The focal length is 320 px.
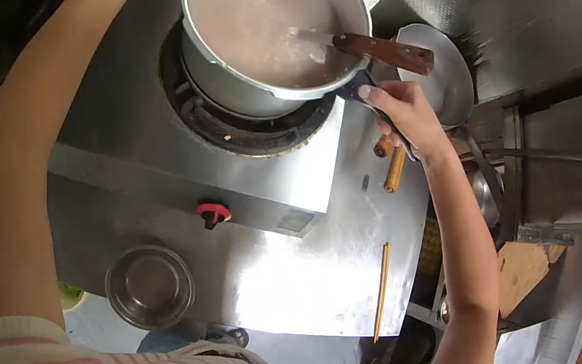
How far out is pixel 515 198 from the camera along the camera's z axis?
57.0 cm

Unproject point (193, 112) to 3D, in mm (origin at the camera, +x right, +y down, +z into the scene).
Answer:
(-139, -101, 430)

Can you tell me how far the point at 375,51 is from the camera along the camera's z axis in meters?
0.320

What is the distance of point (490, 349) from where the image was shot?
26.8 centimetres

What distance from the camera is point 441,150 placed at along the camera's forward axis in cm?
33.3

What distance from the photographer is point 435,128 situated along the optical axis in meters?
0.328

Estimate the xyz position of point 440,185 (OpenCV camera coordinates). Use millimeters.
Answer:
(179, 6, 346)

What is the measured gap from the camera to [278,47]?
1.246 feet

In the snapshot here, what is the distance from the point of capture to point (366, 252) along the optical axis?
2.265 ft

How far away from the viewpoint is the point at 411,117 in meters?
0.327

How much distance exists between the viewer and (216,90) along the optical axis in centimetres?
39.9

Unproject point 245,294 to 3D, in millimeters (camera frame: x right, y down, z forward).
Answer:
(-89, 234, 623)
